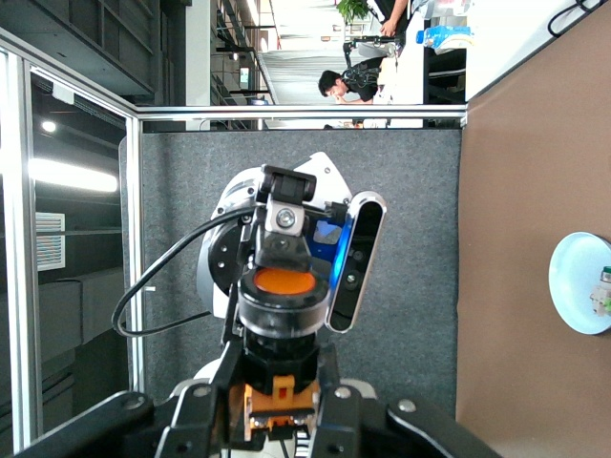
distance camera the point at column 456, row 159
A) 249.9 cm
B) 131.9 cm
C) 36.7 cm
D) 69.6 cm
B) 131.9 cm
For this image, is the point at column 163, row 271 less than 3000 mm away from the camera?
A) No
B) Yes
B) Yes
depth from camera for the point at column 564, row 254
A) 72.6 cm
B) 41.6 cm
A) 72.6 cm
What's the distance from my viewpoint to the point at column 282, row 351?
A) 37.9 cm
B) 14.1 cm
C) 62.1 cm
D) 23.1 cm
B) 14.1 cm
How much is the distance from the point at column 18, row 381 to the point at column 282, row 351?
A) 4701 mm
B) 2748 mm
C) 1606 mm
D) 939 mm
D) 939 mm
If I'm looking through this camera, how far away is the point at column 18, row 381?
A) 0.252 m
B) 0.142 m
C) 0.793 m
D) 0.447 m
C) 0.793 m
